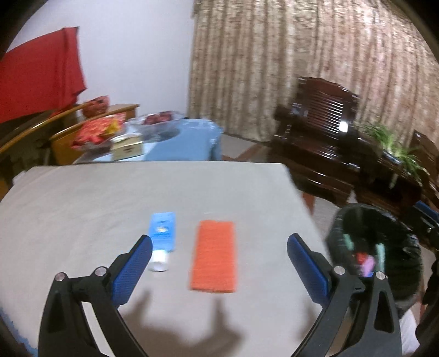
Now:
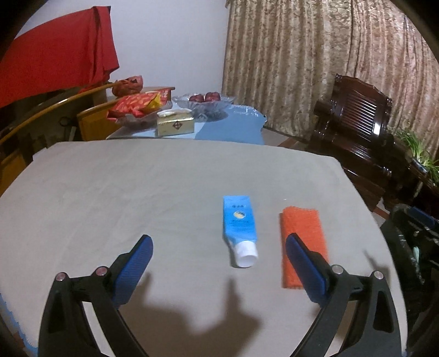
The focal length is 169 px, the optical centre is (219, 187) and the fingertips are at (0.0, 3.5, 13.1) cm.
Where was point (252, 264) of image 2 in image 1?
[164, 269]
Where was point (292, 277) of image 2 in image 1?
[198, 281]
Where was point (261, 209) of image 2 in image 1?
[185, 222]
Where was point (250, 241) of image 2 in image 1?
[163, 250]
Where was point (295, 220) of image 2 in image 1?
[208, 232]
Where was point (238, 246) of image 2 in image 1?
[152, 254]
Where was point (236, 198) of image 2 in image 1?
[164, 214]
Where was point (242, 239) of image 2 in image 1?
[158, 249]
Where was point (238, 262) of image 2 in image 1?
[152, 267]
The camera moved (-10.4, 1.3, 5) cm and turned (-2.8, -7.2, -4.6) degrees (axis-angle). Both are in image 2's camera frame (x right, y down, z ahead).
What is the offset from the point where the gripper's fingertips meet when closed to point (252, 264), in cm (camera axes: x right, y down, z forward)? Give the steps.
In image 1: (164, 269)
Lens distortion: too large to triangulate
Depth ≈ 19.2 cm
Right of the camera ≈ 4.2 cm
Down from the camera ≈ 9.7 cm
Offset = (right, down, depth) - fingertips = (4.2, 9.7, 19.2) - (0.0, 3.5, 13.1) = (4.2, 6.2, 6.1) cm
Between the fingers? no
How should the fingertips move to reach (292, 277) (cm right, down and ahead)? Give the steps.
In image 1: (198, 281)
Lens distortion: too large to triangulate
Depth ≈ 17.5 cm
Right of the camera ≈ 9.1 cm
Down from the camera ≈ 11.3 cm
Offset = (right, down, depth) - fingertips = (9.1, 11.3, 17.5) - (0.0, 3.5, 13.1) = (9.1, 7.8, 4.4) cm
Between the fingers? no
